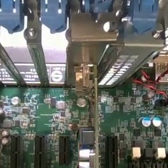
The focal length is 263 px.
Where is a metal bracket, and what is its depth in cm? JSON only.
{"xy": [83, 76], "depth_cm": 18.2}
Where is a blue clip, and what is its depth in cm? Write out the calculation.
Position in the image: (53, 6)
Edge pixels: (41, 10), (67, 11)
Size in the image = √((67 - 41)² + (11 - 10)²) = 26 px
Physical size ≈ 1.2 cm
Depth = focal length × physical size / size in the image = 263 × 1.2 / 26 = 12.1 cm
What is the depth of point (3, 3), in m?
0.112
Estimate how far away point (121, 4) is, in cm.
12.4
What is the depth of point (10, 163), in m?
0.226
